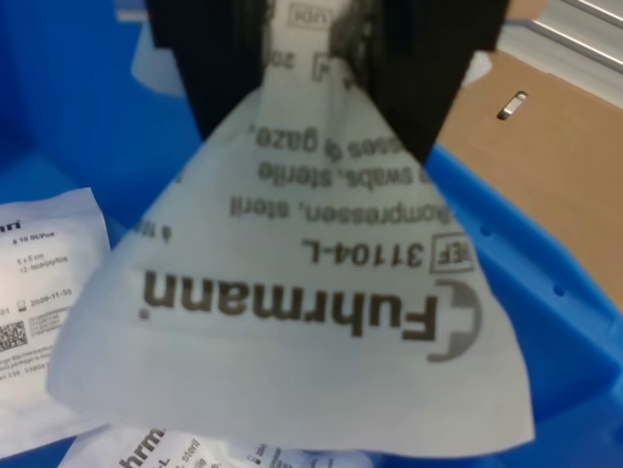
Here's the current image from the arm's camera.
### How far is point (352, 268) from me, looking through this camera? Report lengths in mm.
Roughly 97 mm.

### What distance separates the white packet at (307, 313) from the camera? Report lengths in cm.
Depth: 9.6 cm.

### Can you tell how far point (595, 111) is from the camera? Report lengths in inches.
That's 15.4 in.

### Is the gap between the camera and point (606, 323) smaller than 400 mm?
yes

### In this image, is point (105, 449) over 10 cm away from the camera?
yes

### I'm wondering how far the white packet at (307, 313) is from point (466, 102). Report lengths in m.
Around 0.311 m, point to point.

